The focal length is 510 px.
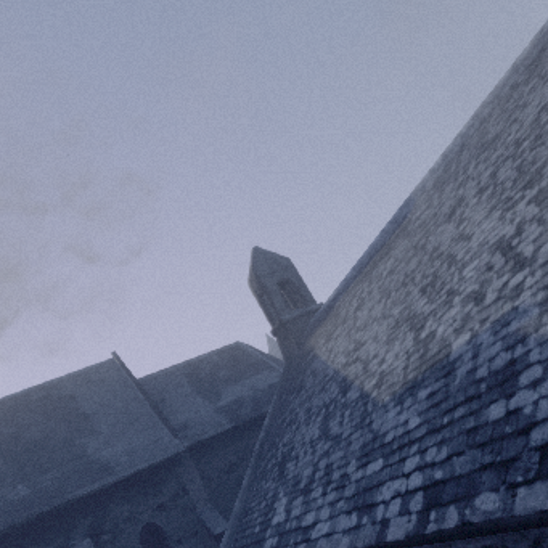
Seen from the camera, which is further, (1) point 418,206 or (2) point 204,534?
(2) point 204,534

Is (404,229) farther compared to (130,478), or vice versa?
(130,478)

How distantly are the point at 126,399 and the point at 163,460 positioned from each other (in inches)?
172

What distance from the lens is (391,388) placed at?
29.9ft

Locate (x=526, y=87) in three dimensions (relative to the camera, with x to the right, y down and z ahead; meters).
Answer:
(4.47, -3.22, 10.32)

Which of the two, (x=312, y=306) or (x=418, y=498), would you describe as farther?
(x=312, y=306)

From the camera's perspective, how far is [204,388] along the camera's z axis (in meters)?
22.4

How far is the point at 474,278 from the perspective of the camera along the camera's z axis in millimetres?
8067

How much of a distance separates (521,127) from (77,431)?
17.7 metres

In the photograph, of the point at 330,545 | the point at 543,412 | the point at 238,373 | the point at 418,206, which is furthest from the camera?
the point at 238,373

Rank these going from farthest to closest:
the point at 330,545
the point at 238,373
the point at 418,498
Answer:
the point at 238,373 > the point at 330,545 > the point at 418,498

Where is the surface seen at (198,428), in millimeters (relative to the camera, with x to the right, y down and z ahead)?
(-3058, 6233, 19689)

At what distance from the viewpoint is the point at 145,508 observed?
16.9 metres

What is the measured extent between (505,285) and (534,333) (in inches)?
48.7

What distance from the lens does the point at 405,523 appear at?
255 inches

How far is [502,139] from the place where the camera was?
1011cm

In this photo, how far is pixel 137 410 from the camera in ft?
66.9

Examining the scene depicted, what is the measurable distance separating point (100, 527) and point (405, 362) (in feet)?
42.6

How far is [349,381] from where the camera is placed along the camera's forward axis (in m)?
11.5

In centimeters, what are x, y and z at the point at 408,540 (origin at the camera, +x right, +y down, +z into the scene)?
(172, 344, 630)

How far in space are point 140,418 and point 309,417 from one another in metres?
9.35

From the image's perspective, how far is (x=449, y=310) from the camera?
8.37 meters

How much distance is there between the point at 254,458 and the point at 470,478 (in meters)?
12.5
